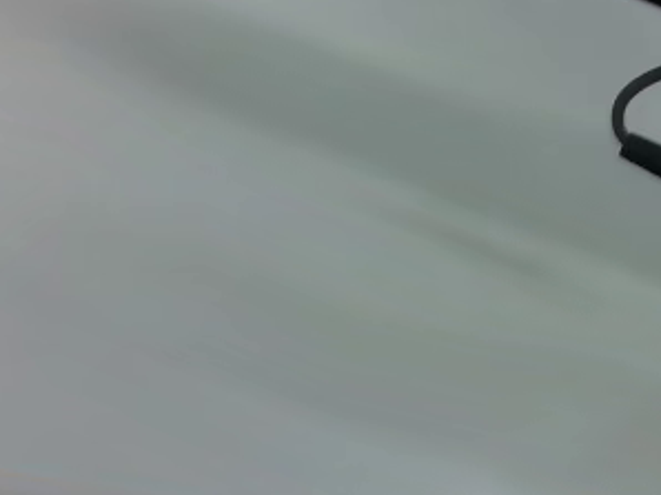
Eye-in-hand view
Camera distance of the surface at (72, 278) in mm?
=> 416
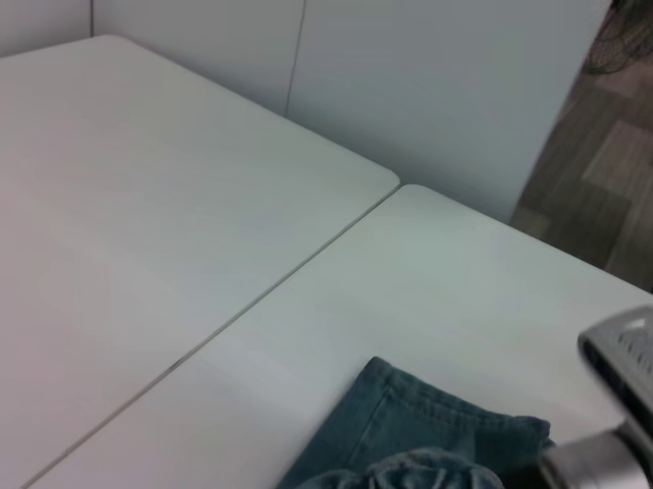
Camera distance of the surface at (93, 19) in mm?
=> 1103
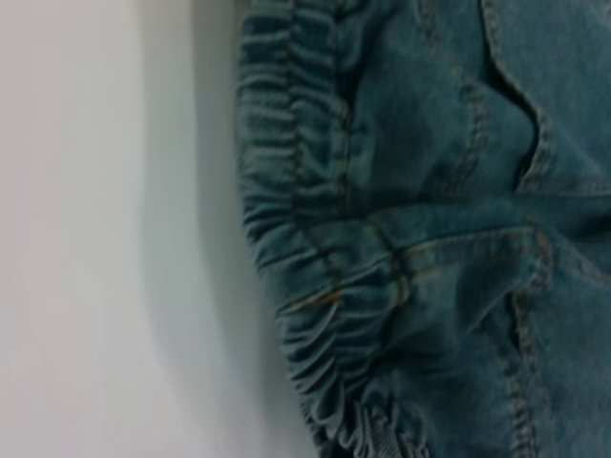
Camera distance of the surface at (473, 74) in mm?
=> 240
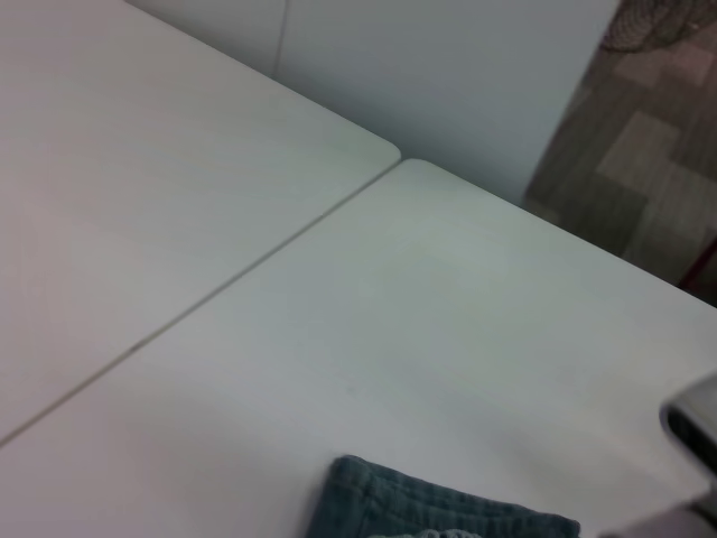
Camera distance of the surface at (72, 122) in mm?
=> 735
